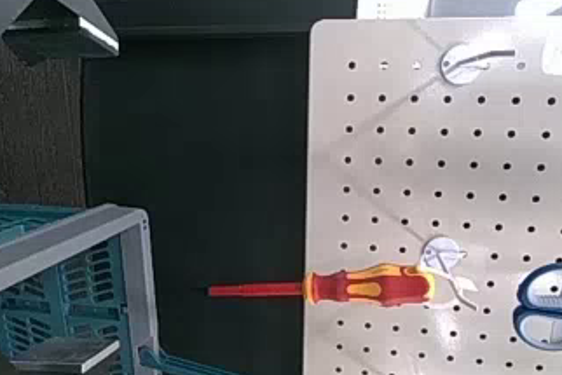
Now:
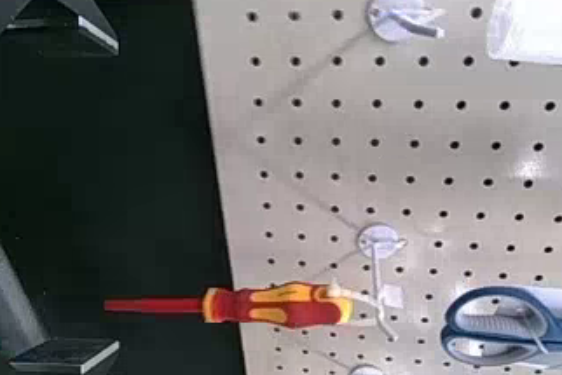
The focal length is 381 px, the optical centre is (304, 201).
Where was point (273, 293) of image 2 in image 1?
[367, 272]
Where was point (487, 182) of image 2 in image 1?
[535, 198]
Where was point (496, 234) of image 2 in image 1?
[545, 247]
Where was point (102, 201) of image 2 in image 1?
[194, 216]
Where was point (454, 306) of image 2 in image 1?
[526, 282]
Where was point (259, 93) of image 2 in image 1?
[350, 121]
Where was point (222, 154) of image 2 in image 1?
[313, 171]
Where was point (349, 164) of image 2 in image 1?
[420, 182]
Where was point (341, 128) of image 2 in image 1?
[414, 151]
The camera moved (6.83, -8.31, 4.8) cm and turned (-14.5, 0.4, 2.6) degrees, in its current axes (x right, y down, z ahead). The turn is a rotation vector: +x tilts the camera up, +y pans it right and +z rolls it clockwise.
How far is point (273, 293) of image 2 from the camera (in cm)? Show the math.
Match in image 1: (367, 272)
Lens distortion: small
With the camera's turn undone = (367, 272) rotated by (14.5, -0.4, -2.6) degrees = (364, 172)
Shift in y = 172 - 293 = -121 px
Pixels from centre = 172 - 201 = -29 px
Depth = (focal length * move down - pixels from centre * move ahead) / shift = (381 * (-8.31) - (-29) * 4.8) / (-121) = (-3166.11 - (-139.2)) / (-121) = -3026.91 / (-121) = 25.0 cm
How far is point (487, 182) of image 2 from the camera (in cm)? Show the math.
Match in image 1: (535, 198)
Lens distortion: small
With the camera's turn undone = (535, 198) rotated by (14.5, -0.4, -2.6) degrees = (538, 89)
Shift in y = 89 - 182 = -93 px
Pixels from centre = 89 - 201 = -112 px
Depth = (focal length * move down - pixels from centre * move ahead) / shift = (381 * (-8.31) - (-112) * 4.8) / (-93) = (-3166.11 - (-537.6)) / (-93) = -2628.51 / (-93) = 28.3 cm
